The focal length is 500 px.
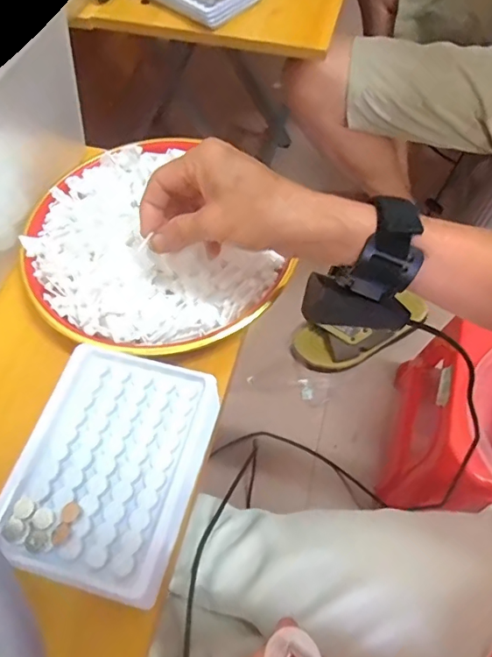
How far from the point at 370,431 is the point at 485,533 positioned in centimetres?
44.3

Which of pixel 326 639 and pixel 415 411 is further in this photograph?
pixel 415 411

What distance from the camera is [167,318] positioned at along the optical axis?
0.371 m

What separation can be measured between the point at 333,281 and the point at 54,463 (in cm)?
20.9

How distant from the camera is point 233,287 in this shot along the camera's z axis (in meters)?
0.375

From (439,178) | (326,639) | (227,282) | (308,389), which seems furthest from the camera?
(439,178)

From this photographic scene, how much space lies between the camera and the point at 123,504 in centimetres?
28.8

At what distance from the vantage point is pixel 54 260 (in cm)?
39.1

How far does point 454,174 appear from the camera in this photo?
106.5 centimetres

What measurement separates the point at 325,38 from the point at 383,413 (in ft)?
1.913

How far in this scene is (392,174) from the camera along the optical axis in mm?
853

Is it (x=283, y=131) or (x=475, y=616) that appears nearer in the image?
(x=475, y=616)

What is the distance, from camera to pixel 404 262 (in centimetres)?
29.2

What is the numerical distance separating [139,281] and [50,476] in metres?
0.147

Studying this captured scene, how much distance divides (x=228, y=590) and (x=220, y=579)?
1.4 centimetres

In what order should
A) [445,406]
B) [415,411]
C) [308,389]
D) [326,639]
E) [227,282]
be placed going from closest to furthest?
[227,282], [326,639], [445,406], [415,411], [308,389]

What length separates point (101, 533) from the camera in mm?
281

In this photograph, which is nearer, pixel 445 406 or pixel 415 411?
pixel 445 406

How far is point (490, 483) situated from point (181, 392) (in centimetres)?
40.8

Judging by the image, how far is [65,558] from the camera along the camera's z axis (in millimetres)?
273

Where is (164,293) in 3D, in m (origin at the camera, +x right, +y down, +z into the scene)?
(-0.062, -0.027, 0.381)

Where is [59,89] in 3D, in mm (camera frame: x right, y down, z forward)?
(-166, -214, 444)

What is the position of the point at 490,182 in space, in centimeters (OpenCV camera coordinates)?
(52.2, -31.1, 103.7)
